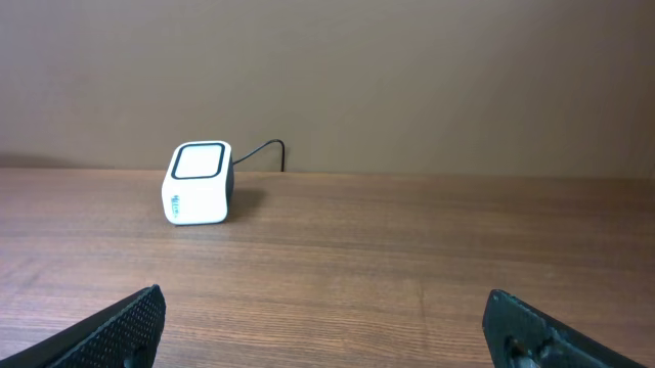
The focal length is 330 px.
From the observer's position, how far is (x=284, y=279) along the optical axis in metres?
0.375

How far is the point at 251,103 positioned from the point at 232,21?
135 millimetres

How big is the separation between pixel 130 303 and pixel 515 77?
2.020 feet

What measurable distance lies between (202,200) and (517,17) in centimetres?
54.3

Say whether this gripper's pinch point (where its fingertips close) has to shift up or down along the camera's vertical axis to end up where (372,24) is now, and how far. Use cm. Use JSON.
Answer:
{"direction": "up", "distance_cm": 28.7}

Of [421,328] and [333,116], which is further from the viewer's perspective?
[333,116]

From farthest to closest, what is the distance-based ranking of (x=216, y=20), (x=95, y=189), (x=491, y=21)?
(x=95, y=189) > (x=216, y=20) > (x=491, y=21)

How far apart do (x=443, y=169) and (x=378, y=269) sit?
31.2cm

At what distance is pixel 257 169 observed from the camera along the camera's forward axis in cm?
65.7

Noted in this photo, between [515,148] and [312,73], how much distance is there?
38.4cm

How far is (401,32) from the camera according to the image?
0.524 meters

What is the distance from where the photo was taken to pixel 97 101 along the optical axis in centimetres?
62.4

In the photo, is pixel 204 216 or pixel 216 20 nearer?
pixel 204 216

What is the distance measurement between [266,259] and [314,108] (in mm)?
297

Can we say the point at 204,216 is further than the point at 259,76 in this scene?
No

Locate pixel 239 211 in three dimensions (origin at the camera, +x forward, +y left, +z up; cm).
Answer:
(51.5, 13.1, -4.3)

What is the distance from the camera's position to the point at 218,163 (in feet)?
1.631

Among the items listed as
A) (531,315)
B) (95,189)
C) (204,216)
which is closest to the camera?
(531,315)

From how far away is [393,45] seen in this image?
1.751 ft

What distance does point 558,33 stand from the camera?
50.4cm

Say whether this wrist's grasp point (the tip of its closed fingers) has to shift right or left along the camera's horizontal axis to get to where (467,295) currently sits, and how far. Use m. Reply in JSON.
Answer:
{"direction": "right", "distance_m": 0.150}

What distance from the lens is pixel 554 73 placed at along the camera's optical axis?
20.86 inches

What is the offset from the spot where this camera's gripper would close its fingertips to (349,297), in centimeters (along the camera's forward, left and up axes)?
(25.3, -2.7, -8.6)

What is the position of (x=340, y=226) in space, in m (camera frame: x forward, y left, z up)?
(0.470, -0.023, -0.061)

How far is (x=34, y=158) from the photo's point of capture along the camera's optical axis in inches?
27.44

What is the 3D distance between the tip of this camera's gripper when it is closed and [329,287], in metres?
0.278

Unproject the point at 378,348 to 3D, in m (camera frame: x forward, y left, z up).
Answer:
(0.293, -0.048, -0.146)
